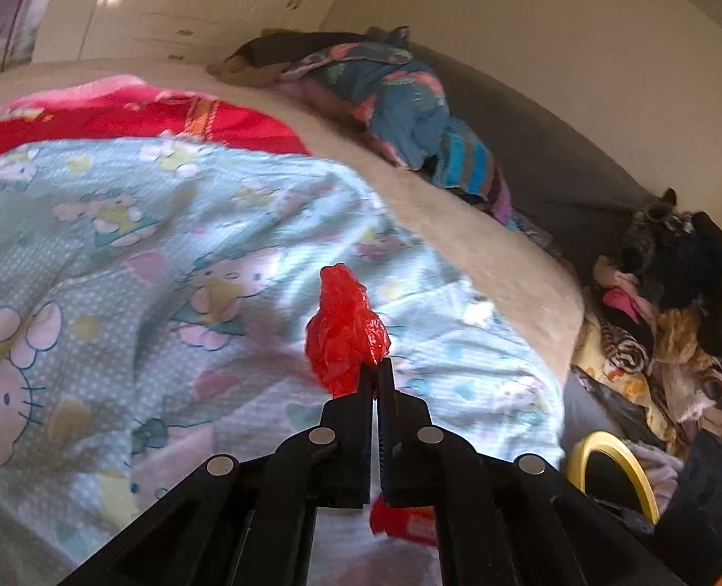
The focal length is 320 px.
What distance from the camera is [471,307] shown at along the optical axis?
1.373 feet

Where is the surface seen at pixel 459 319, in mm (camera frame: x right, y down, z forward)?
(123, 34, 393)

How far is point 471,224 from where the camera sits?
881 millimetres

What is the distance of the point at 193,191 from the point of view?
1.070 feet

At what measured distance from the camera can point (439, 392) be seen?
0.974ft

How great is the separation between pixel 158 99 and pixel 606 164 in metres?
1.83

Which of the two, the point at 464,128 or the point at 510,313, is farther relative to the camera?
the point at 464,128

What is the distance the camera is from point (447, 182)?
1.02 m

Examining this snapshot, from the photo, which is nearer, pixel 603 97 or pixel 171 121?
pixel 171 121

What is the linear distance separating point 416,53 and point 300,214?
6.495ft

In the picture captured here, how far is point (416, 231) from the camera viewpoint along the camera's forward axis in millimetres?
636

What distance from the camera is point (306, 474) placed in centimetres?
6.4

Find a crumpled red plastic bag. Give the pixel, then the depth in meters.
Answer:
[344, 330], 0.134 meters

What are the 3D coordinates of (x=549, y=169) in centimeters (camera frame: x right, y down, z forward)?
(92.8, -61.8, 132.4)

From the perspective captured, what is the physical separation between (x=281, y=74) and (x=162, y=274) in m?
1.36

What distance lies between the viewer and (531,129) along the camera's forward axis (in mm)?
1356

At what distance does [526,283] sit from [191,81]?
4.304ft

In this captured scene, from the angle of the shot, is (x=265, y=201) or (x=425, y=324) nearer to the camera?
(x=425, y=324)

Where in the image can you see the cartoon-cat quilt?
[107, 257]
